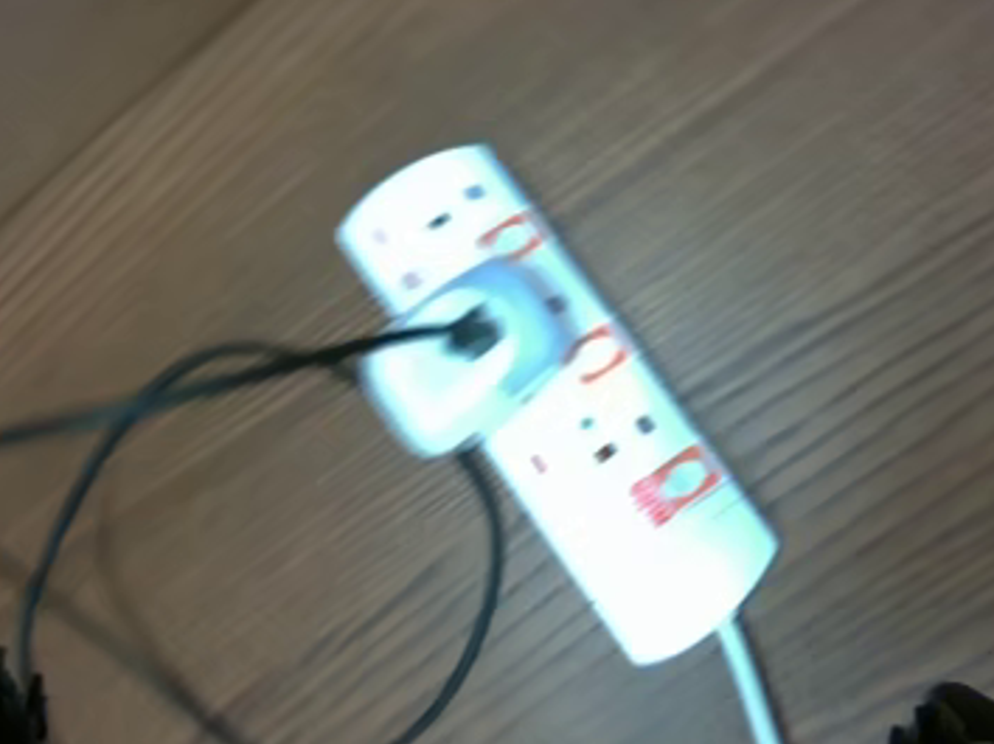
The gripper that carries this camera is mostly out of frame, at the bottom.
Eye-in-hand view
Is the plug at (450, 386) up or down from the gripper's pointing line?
Down

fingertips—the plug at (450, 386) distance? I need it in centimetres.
About 22.5 cm

